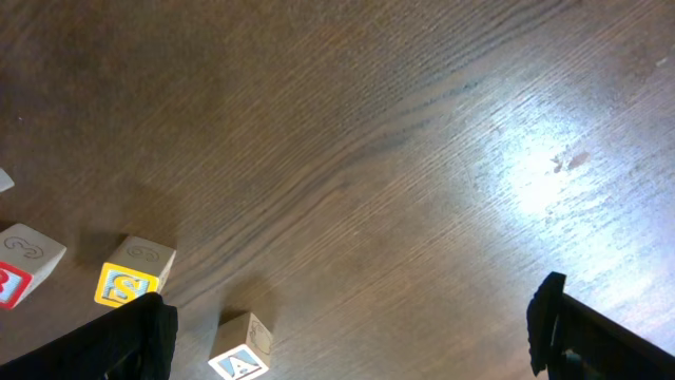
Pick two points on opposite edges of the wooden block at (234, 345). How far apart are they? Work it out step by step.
Actual size ≈ 3.9 cm
Edges: (214, 343), (270, 349)
Size in the image = sqrt((270 - 214)^2 + (349 - 343)^2) = 56 px
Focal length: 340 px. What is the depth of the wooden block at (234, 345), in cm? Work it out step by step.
Distance from the camera = focal length * actual size / size in the image = 340 * 3.9 / 56 = 23.7 cm
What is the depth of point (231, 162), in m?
0.204
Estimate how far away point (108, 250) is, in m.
0.218
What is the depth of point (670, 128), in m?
0.225
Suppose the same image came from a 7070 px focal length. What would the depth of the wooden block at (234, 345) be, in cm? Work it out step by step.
Distance from the camera = focal length * actual size / size in the image = 7070 * 3.9 / 56 = 492.4 cm
